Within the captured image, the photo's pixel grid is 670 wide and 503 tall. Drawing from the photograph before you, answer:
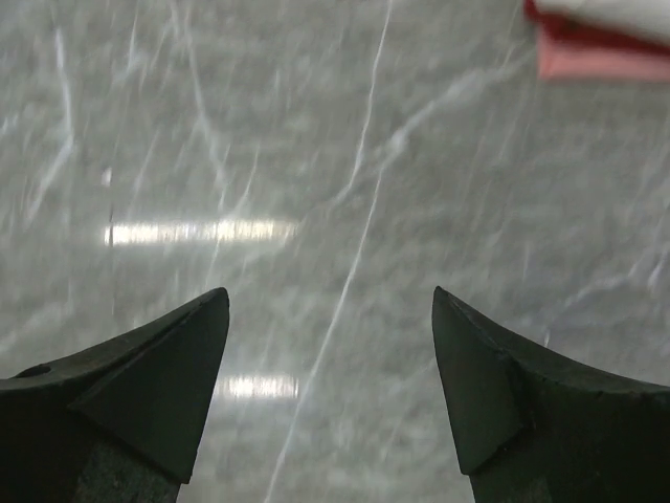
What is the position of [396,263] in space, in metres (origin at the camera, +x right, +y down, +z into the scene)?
(0.040, 0.011, 0.315)

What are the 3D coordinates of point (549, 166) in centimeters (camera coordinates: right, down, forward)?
(15.6, -6.3, 31.0)

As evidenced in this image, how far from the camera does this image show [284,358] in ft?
1.045

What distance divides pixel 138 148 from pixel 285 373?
0.213 metres

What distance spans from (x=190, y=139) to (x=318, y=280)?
15.1 centimetres

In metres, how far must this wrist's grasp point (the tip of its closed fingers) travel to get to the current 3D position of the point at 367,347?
0.177

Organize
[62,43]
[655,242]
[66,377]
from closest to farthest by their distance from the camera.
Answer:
[66,377], [655,242], [62,43]

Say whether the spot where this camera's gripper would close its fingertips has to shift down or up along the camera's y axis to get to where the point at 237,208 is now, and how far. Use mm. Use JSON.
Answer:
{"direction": "up", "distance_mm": 51}

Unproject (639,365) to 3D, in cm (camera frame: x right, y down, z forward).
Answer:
(22.1, 8.7, 30.5)

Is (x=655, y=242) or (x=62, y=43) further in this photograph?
(x=62, y=43)

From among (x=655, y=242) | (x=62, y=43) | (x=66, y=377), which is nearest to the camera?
(x=66, y=377)

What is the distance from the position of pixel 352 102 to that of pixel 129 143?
18.1 centimetres

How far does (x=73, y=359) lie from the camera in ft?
0.281

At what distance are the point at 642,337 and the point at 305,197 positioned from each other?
27.5 centimetres

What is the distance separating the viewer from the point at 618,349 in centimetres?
30.6

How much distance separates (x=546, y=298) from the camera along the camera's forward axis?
1.014ft

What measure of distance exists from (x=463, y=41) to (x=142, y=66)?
0.254 meters

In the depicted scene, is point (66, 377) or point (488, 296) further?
point (488, 296)

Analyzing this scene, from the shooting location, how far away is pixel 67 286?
1.079 feet

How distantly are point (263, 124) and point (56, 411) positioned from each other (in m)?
0.289

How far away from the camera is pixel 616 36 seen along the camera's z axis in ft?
0.916

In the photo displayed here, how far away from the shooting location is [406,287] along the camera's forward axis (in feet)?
1.032

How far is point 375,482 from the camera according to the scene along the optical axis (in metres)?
0.314

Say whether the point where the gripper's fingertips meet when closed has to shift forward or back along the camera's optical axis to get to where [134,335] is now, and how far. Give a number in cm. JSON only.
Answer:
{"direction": "back", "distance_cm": 4.9}

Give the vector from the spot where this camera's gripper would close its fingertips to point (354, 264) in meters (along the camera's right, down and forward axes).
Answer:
(0.014, -0.007, 0.168)

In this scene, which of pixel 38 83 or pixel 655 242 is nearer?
pixel 655 242

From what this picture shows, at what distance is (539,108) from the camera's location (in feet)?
1.021
